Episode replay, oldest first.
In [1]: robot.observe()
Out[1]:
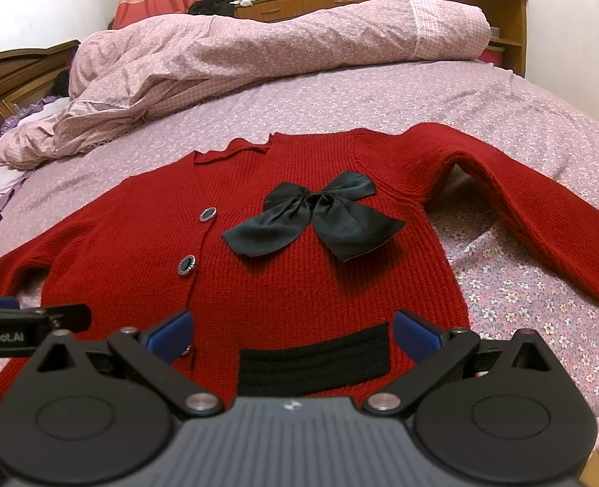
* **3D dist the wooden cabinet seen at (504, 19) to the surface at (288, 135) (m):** 2.118
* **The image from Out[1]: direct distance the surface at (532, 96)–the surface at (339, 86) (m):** 0.419
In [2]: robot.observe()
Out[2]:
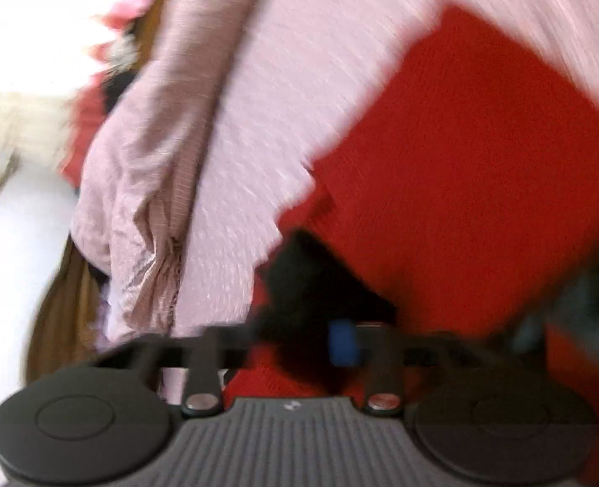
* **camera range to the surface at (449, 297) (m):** 0.133
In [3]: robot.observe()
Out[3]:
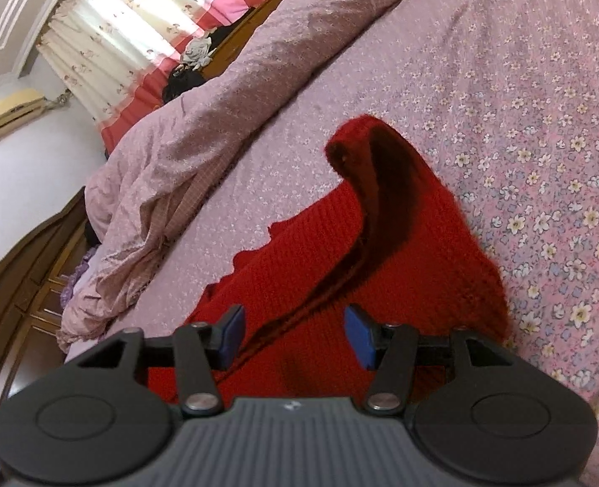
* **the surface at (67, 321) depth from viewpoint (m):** 0.998
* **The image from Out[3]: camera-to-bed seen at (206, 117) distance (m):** 0.618
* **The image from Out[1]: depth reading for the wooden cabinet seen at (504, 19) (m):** 1.315
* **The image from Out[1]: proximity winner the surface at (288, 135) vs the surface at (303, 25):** surface at (288, 135)
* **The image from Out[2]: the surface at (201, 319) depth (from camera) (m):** 0.529
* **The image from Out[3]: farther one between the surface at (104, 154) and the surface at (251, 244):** surface at (104, 154)
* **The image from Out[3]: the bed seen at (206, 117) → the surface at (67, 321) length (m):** 1.032
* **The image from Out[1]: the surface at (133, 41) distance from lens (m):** 0.955
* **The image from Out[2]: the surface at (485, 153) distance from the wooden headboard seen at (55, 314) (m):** 1.928
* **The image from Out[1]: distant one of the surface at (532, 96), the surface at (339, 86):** surface at (339, 86)
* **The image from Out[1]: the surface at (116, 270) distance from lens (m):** 0.291
